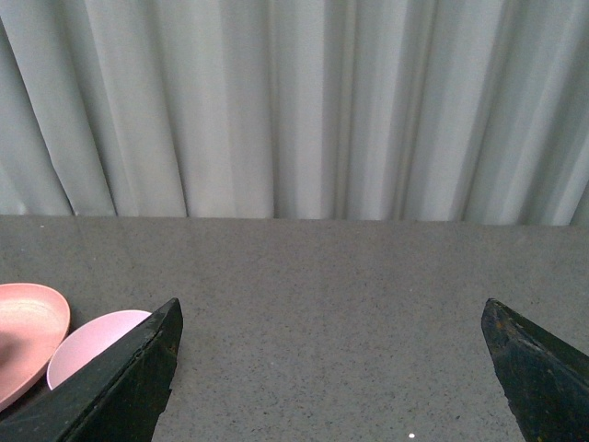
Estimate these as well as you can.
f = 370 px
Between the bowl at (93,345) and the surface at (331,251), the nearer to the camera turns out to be the bowl at (93,345).
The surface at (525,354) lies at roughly 8.2 cm from the camera.
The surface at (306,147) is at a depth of 65.6 cm.
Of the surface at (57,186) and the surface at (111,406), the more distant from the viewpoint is the surface at (57,186).
